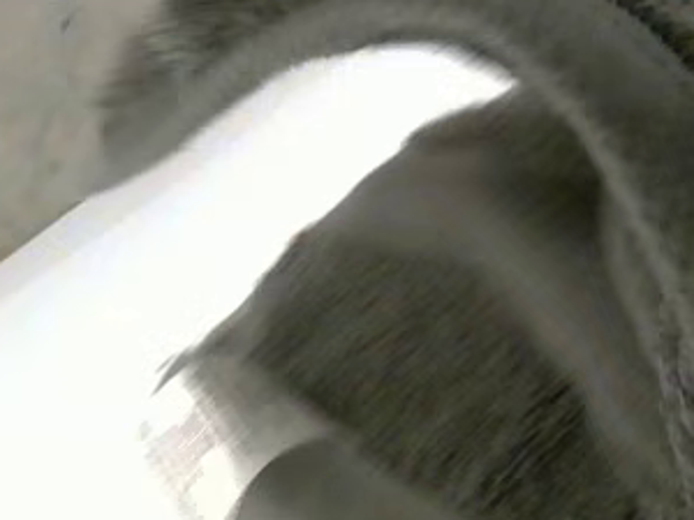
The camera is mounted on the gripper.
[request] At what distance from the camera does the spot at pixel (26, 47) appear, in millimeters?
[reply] 569 mm
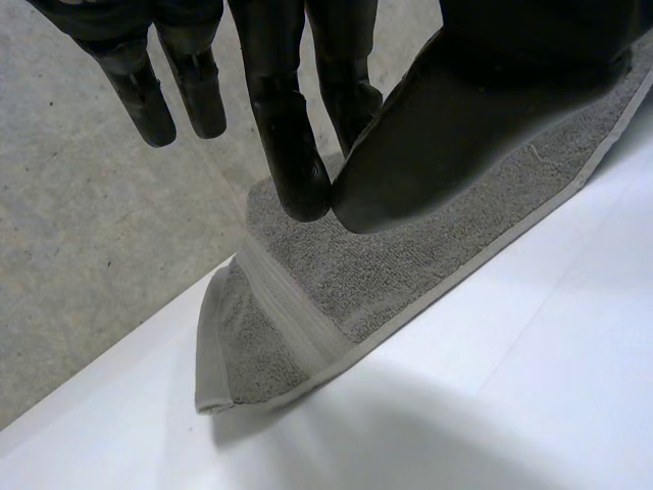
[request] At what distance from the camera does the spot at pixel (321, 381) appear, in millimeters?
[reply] 245 mm
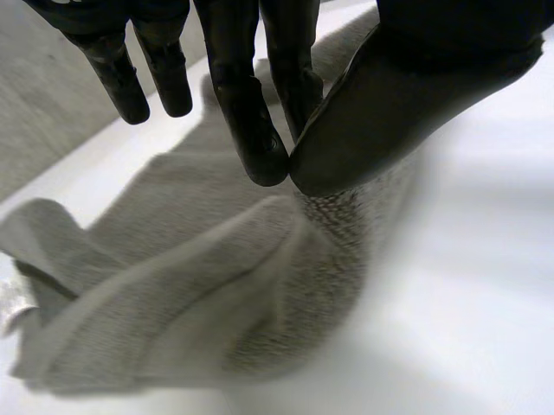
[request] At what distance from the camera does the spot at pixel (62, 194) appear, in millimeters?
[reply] 499 mm
